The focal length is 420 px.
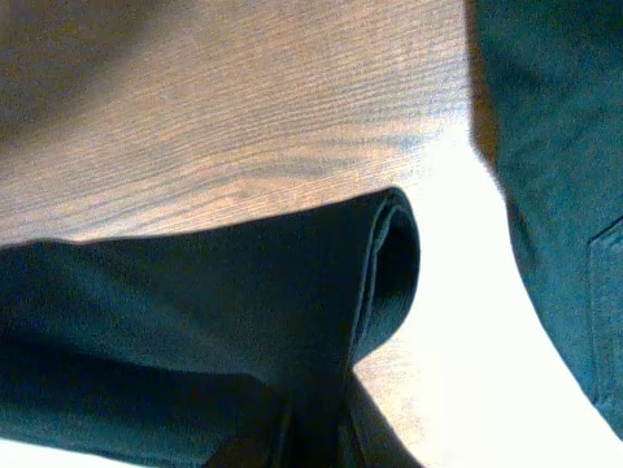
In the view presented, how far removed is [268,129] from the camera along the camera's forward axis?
0.217 m

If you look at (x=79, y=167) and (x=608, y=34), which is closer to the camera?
(x=608, y=34)

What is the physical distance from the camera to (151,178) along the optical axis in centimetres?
23.4

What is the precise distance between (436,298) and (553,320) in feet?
0.226

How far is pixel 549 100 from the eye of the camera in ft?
0.620

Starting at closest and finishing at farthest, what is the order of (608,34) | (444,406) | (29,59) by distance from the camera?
(608,34)
(29,59)
(444,406)

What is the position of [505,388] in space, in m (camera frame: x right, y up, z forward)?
(0.129, -0.102, 0.278)

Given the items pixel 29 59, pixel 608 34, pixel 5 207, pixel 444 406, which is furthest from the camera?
pixel 444 406

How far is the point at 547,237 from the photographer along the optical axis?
21.9 cm

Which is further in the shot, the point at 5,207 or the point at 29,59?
the point at 5,207

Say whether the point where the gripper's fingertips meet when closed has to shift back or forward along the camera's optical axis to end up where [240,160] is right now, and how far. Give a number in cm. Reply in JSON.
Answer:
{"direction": "forward", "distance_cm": 13.1}

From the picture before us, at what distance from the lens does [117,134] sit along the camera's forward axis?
0.225m

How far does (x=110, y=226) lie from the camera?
24.9 cm

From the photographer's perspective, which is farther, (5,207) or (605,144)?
(5,207)

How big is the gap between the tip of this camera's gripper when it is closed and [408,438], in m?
0.250

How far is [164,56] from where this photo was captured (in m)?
0.206

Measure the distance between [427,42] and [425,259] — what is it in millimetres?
114

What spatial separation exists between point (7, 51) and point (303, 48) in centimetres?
15.0

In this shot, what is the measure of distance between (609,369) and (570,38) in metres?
0.194

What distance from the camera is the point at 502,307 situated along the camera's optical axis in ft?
0.827

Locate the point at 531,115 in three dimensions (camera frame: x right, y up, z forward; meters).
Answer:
(0.102, 0.055, 0.193)

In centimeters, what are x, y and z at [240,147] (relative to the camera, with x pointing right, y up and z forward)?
(-3.7, 4.6, 22.3)

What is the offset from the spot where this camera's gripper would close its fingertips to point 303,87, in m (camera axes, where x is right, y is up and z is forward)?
(-0.004, 0.107, 0.113)

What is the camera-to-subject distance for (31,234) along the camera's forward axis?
256mm

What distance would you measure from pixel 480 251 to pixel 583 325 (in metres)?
0.076

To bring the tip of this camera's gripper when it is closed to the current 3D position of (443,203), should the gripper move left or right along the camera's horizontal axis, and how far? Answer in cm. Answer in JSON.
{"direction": "right", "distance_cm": 7.1}

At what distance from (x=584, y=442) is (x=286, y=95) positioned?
1.017ft
